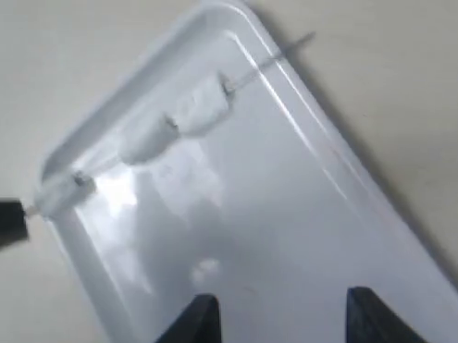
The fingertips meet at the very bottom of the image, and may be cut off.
Give me the depth of the tray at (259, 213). (Unit: centimetres)
Answer: 27.4
Does aligning the hand with the tray involve moving right? Answer yes or no.
Answer: No.
